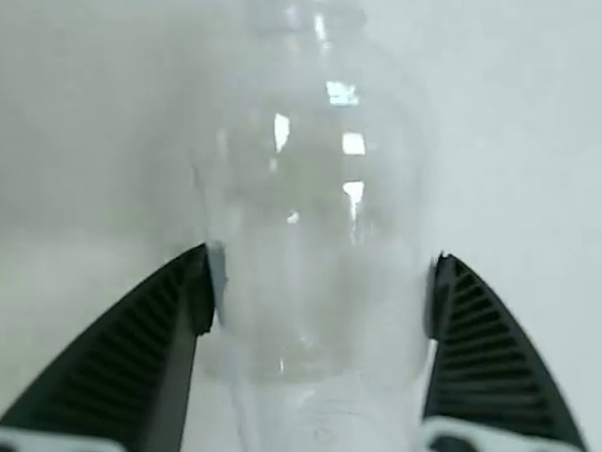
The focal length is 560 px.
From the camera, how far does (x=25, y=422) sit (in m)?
0.082

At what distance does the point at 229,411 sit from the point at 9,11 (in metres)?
0.114

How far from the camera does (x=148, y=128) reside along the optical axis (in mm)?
123

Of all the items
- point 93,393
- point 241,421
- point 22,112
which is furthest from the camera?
point 241,421

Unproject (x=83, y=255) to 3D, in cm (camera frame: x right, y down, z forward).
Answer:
(-5.2, 0.7, 13.2)

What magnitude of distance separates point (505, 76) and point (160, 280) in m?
0.091

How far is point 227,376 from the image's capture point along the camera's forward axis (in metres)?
0.153

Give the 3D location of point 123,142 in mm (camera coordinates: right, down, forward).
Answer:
(-40, -19, 124)

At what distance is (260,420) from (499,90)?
0.350ft

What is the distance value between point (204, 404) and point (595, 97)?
0.419 ft

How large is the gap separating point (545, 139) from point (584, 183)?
17 mm

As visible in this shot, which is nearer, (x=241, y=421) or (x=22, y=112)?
(x=22, y=112)

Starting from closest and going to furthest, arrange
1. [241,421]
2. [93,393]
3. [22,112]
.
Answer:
1. [93,393]
2. [22,112]
3. [241,421]

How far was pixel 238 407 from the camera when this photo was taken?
0.157 metres

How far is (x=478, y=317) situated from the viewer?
0.362 ft

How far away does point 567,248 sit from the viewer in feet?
0.498

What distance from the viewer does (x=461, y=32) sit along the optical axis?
0.416 feet

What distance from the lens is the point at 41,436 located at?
3.05 inches

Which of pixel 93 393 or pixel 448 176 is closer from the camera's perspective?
pixel 93 393

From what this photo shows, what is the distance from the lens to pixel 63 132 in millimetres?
121

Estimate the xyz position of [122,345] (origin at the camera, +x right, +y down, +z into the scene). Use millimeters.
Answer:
(-32, 22, 100)

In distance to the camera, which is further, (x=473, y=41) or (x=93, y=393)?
(x=473, y=41)
